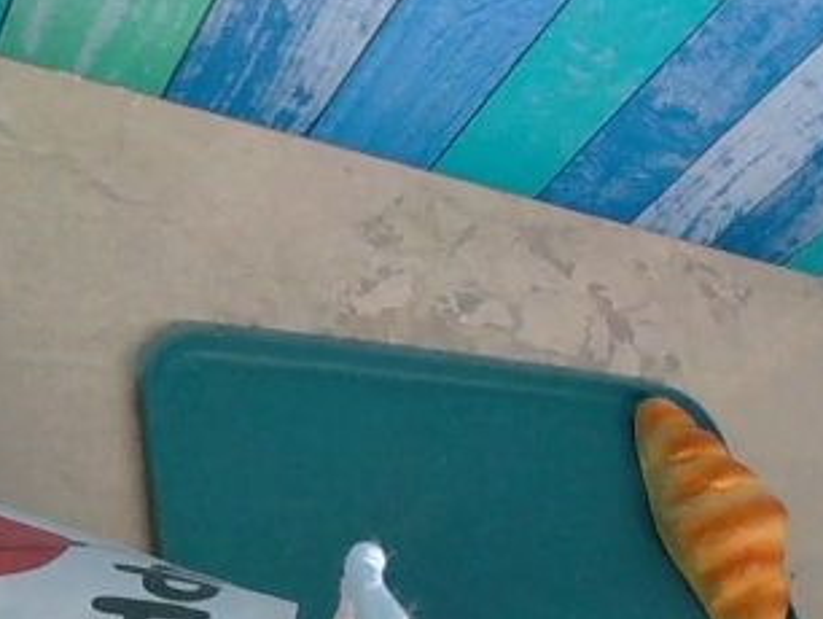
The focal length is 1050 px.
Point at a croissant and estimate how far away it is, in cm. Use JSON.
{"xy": [716, 512], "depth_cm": 56.7}
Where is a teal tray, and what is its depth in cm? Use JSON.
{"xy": [291, 445], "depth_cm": 48.4}
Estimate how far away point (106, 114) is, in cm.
54.2
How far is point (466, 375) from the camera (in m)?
0.572
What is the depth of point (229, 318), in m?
0.512
